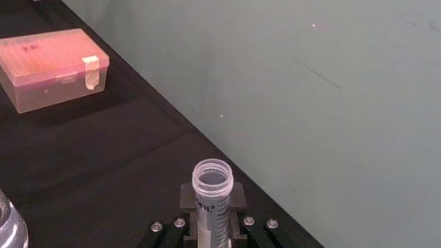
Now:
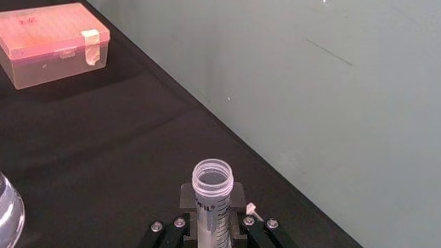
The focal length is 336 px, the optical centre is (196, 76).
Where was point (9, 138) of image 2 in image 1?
[12, 162]
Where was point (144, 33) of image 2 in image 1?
[139, 50]
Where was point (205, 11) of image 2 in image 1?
[199, 31]
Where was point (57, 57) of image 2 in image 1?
[58, 82]
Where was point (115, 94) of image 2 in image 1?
[114, 118]
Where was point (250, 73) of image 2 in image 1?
[242, 92]
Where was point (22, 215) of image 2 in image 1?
[26, 239]
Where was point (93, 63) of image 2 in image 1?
[92, 87]
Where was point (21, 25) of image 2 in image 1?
[25, 51]
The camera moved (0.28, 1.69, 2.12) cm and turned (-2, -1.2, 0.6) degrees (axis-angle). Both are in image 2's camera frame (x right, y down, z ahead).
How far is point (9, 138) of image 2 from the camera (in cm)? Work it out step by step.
Match in image 1: (12, 162)
Lens distortion: small
Without the rotation = (12, 162) rotated by (2, 1.2, -0.6) degrees = (23, 151)
Disparity in x = 23 - 9 = 14 px
Pixels from centre = 23 - 196 = -173 px
Depth = (focal length * move right - pixels from centre * move ahead) / disparity = (336 * 0.28 - (-173) * 2.12) / 14 = (94.08 - (-366.76)) / 14 = 460.84 / 14 = 32.9 cm
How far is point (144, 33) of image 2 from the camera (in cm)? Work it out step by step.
Match in image 1: (139, 50)
Lens distortion: small
Without the rotation = (139, 50) rotated by (2, 1.2, -0.6) degrees = (146, 39)
Disparity in y = 39 - 33 = 6 px, too small to triangulate
Depth: about 111.1 cm
